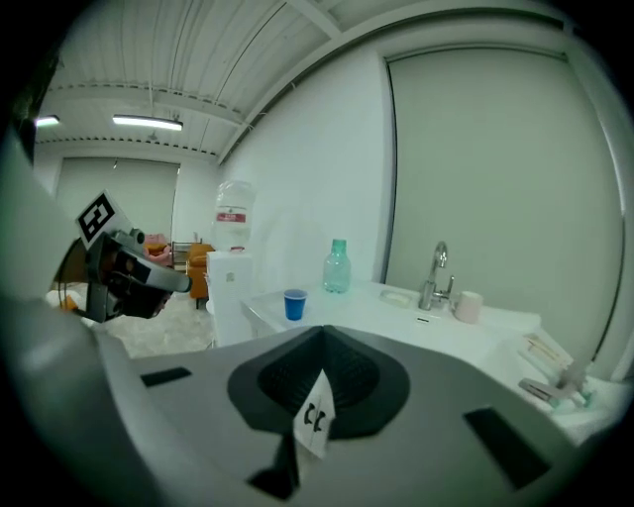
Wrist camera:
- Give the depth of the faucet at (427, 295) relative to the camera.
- 46.5 centimeters or so.
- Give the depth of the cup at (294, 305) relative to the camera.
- 39.3 centimeters or so.
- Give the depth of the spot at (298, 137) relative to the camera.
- 107.2 centimeters or so.
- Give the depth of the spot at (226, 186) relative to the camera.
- 83.0 centimeters or so.
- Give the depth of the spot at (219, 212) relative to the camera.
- 84.3 centimeters or so.
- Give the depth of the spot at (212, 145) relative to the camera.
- 249.0 centimeters or so.
